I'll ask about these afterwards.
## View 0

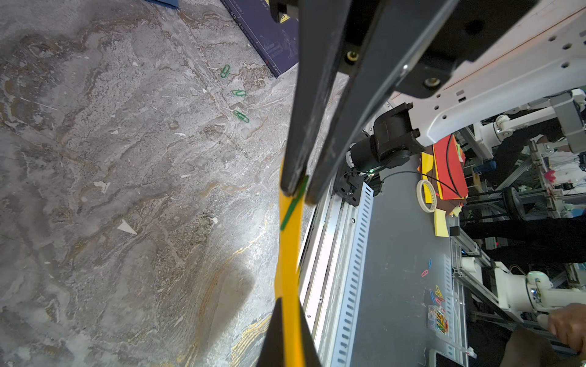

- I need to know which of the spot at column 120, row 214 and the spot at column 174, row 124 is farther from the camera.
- The spot at column 174, row 124, by depth.
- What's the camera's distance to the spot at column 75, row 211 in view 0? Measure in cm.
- Around 20.1 cm.
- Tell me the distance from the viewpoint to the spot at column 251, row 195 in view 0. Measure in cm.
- About 30.7 cm.
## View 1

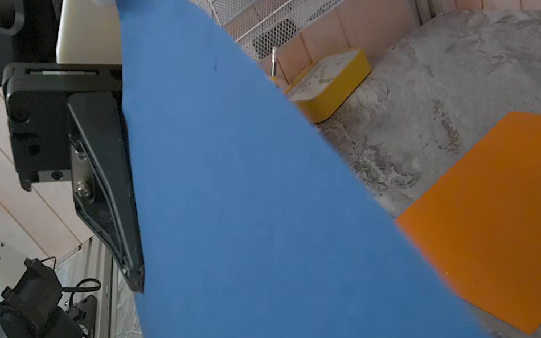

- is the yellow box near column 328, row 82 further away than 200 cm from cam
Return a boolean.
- false
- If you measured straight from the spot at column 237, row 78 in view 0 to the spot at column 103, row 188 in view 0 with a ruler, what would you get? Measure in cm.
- It comes to 24.1 cm.
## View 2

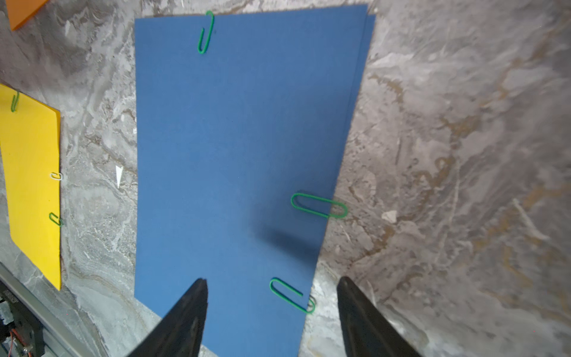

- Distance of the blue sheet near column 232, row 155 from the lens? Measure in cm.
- I'd say 12.5 cm.
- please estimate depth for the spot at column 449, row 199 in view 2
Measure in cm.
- About 8.5 cm from the camera.
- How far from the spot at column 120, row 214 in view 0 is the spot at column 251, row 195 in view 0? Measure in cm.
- Somewhere around 15.3 cm.
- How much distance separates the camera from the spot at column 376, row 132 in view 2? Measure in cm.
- It's roughly 9.2 cm from the lens.
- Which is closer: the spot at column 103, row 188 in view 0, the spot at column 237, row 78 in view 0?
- The spot at column 103, row 188 in view 0 is closer.
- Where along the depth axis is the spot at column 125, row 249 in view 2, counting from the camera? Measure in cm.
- About 18.6 cm from the camera.
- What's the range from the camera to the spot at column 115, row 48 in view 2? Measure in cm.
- Roughly 15.8 cm from the viewpoint.
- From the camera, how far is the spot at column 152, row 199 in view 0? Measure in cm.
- Around 23.9 cm.
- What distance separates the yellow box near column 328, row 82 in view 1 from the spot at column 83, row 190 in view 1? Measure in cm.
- 57.1 cm
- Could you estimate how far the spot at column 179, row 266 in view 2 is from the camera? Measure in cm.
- About 15.8 cm from the camera.
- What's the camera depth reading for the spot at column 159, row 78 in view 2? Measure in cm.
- 14.2 cm, roughly.
